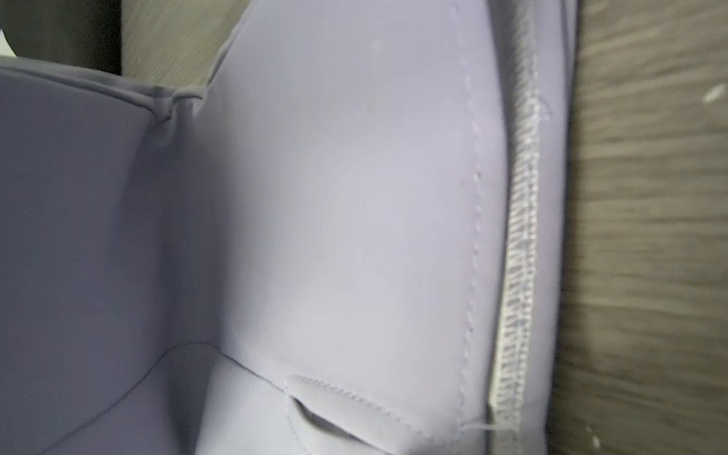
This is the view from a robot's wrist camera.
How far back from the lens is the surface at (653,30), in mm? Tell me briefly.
It's roughly 62 millimetres from the lens.
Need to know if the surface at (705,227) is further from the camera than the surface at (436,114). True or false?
False
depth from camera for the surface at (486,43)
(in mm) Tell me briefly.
Somewhere near 75 millimetres.
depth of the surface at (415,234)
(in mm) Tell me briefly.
The surface at (415,234) sits about 88 millimetres away.
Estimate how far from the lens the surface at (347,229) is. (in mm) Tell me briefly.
The surface at (347,229) sits about 104 millimetres away.
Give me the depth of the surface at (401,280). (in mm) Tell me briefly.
Roughly 91 millimetres from the viewpoint.
